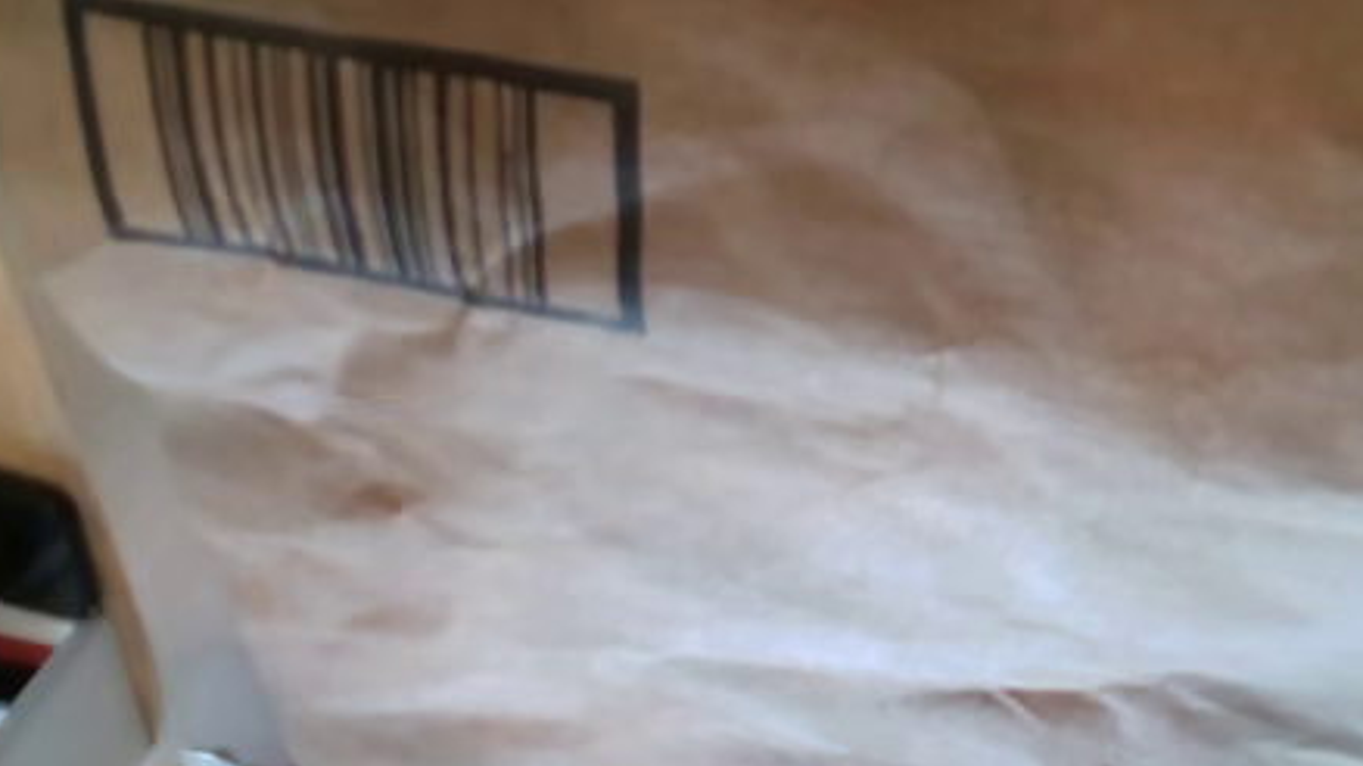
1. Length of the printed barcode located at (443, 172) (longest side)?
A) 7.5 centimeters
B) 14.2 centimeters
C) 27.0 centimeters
A
